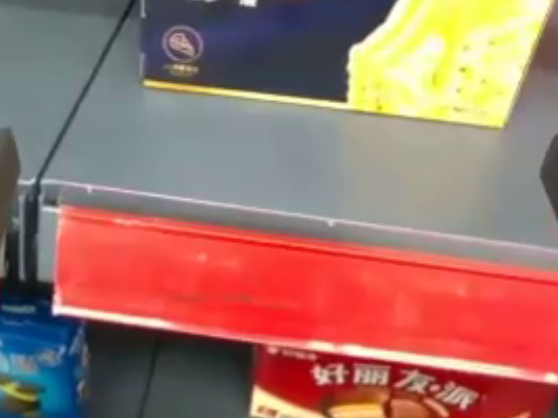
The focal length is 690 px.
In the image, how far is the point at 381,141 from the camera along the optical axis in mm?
310

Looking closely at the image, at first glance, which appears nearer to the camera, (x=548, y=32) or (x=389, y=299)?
(x=389, y=299)

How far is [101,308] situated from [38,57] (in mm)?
136

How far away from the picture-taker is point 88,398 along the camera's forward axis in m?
0.67

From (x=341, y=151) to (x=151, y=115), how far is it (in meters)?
0.09

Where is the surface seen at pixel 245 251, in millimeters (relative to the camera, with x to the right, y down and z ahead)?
(-13, 16, 260)

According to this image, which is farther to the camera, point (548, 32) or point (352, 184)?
point (548, 32)

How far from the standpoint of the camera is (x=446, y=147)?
1.021 ft

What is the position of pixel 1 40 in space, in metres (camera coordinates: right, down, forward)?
(-0.140, -0.085, 0.334)

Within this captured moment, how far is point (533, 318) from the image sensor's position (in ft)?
0.87

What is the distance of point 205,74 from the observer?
319 mm

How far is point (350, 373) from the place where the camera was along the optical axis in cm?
63.2

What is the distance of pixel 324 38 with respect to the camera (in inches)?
12.02

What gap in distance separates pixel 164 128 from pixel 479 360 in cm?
16.0

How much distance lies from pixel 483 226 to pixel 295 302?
0.256 feet

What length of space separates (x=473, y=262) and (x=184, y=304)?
0.365 ft

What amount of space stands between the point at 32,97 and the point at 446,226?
7.37 inches

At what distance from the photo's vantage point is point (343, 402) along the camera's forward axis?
2.171ft

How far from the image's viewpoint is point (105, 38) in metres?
0.35

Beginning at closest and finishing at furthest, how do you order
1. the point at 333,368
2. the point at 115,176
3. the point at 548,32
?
the point at 115,176, the point at 548,32, the point at 333,368

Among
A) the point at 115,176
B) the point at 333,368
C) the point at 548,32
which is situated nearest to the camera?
the point at 115,176

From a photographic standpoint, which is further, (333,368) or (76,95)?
(333,368)

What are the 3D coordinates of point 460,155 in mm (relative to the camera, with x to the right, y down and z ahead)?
(80, -24, 308)
